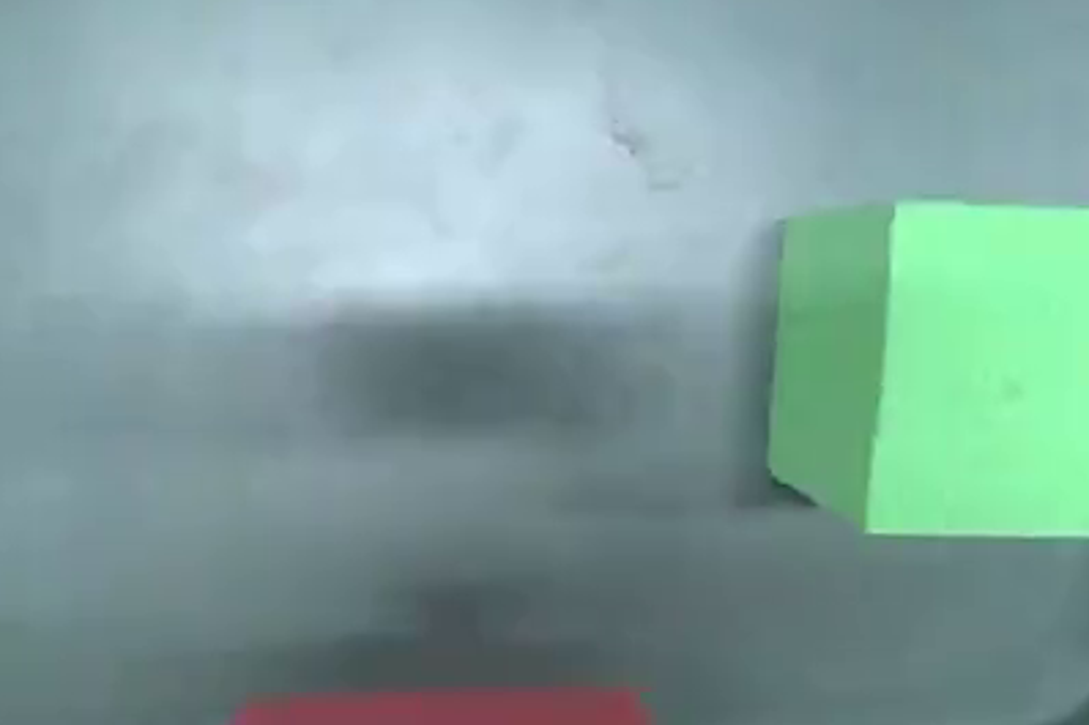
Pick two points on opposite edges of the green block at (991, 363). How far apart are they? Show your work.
Actual size ~ 6.0 cm
Edges: (985, 535), (998, 207)
Size in the image = sqrt((998 - 985)**2 + (535 - 207)**2) = 328 px
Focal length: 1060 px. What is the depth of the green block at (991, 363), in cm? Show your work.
Distance from the camera = focal length * actual size / size in the image = 1060 * 6.0 / 328 = 19.4 cm
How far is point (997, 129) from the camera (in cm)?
24.6
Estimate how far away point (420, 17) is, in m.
0.23
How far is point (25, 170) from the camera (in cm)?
23.8
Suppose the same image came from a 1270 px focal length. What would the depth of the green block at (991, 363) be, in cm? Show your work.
Distance from the camera = focal length * actual size / size in the image = 1270 * 6.0 / 328 = 23.2 cm
